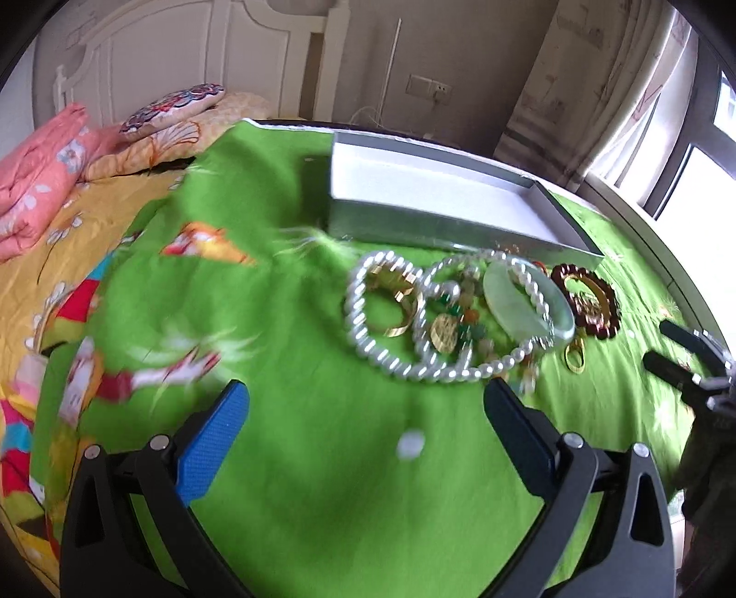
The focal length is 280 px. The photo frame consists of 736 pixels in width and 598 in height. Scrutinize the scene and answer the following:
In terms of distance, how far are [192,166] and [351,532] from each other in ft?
1.101

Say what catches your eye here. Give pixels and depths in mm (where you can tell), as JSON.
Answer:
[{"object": "gold coin pendant", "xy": [444, 334], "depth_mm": 155}, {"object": "small gold ring", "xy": [575, 357]}, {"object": "gold bangle", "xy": [410, 312]}, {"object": "pale green jade bangle", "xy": [529, 299]}, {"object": "pearl necklace", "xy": [396, 364]}, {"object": "dark red scalloped ornament", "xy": [587, 299], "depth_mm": 200}]

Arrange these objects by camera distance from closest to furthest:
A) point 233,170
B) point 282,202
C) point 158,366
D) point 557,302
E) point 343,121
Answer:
point 158,366 < point 557,302 < point 282,202 < point 233,170 < point 343,121

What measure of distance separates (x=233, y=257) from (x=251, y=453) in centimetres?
11.7

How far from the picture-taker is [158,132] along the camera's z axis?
0.527m

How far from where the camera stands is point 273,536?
0.078m

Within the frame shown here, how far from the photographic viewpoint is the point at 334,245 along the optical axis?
0.188 metres

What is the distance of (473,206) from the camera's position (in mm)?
275

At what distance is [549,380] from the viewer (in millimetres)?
148

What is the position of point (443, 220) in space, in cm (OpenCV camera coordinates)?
(5.3, -5.8, 18.7)

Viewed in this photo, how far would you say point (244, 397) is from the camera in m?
0.106

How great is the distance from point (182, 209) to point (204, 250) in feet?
0.199

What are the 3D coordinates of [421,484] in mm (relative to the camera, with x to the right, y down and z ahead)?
(24, 79, 103)

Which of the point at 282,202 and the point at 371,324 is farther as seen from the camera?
the point at 282,202

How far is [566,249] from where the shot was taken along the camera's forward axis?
0.214 m

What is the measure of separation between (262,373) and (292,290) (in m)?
0.053

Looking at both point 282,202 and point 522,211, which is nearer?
point 282,202

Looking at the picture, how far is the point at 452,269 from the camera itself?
19.8cm
